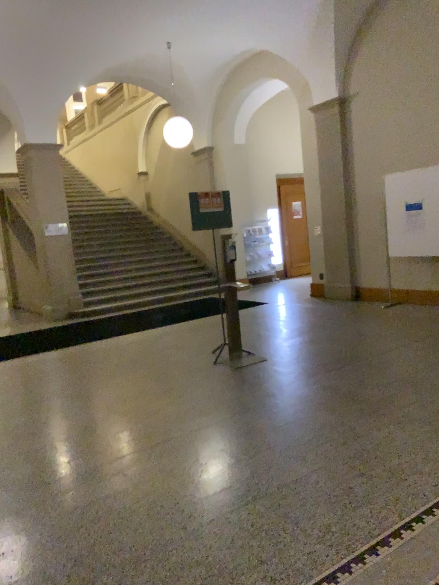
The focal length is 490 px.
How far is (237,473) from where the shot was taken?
2.77 m

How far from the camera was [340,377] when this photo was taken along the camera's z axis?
4.22 metres

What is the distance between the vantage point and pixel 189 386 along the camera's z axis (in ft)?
14.5

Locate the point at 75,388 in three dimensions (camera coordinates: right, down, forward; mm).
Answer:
(-1376, 986, 4695)

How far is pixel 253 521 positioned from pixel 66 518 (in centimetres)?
95

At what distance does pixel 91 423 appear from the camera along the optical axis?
375 centimetres

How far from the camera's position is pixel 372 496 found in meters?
2.41

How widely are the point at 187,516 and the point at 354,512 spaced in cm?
80

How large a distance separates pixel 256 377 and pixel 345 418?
4.05ft

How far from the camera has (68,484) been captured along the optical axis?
2824 mm

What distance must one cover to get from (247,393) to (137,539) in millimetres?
1976

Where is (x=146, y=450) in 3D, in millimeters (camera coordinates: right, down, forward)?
(-470, 1069, 3178)

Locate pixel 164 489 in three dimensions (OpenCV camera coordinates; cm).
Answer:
(-29, 111, 267)

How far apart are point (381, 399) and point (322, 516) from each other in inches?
60.9

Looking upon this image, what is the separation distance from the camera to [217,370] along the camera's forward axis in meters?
4.83

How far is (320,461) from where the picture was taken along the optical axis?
2805 mm

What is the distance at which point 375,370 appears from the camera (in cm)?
427
